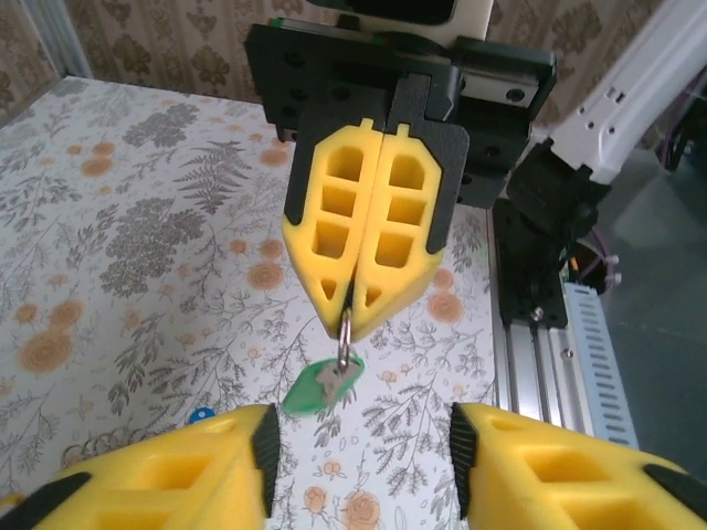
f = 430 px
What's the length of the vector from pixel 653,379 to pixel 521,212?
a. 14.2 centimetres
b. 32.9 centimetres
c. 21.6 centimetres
c
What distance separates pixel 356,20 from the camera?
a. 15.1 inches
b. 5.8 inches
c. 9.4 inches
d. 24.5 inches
b
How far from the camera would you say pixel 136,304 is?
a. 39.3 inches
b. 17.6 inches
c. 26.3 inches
b
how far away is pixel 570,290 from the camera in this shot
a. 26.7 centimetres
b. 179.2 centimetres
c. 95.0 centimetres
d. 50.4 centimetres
d
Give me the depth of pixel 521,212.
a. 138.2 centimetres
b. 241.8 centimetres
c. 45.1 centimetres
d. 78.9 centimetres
c
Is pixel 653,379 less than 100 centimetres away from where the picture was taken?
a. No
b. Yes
b
